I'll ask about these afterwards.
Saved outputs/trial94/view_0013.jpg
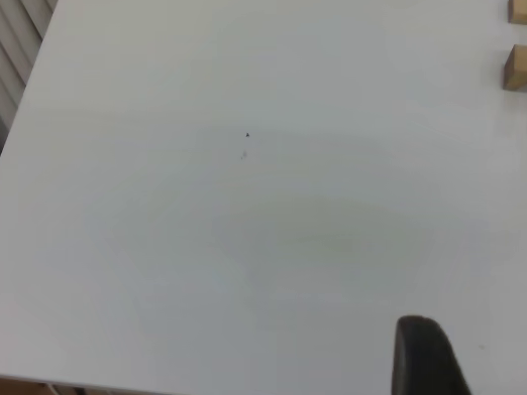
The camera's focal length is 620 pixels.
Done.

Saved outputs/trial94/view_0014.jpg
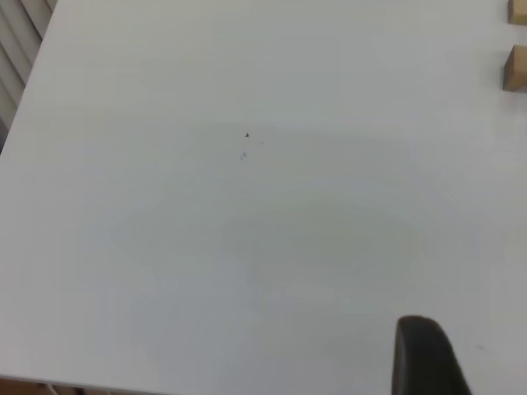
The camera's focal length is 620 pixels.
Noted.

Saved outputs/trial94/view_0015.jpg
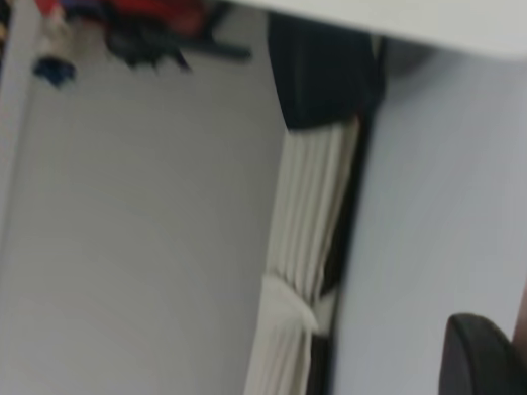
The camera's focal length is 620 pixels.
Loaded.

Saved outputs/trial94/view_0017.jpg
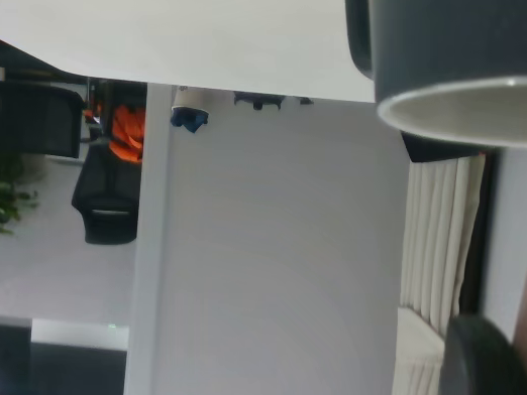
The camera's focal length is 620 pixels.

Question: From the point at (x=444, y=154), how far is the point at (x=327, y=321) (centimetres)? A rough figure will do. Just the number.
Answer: 55

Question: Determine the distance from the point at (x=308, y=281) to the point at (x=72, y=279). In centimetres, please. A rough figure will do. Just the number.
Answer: 282

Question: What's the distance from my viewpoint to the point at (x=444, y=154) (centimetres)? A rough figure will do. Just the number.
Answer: 113

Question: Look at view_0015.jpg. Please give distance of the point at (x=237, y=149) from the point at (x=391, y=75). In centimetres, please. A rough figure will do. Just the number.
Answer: 50

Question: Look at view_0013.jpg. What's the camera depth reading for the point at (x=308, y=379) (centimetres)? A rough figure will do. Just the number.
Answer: 45

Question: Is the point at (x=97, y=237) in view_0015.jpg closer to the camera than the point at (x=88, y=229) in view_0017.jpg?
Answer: Yes.

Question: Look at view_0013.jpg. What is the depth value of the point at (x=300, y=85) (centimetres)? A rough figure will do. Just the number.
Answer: 58

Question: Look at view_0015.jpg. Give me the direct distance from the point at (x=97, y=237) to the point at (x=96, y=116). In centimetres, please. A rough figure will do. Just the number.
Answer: 28

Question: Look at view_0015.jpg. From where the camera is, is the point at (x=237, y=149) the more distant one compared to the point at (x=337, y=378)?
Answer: Yes.

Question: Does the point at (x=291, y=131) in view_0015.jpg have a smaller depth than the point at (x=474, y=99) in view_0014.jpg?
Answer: No.

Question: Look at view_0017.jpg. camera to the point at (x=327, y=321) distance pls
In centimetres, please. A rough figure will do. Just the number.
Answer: 150

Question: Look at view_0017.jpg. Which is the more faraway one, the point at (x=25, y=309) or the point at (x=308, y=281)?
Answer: point at (x=25, y=309)

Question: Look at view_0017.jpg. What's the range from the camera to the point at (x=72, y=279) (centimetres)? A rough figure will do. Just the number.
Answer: 397

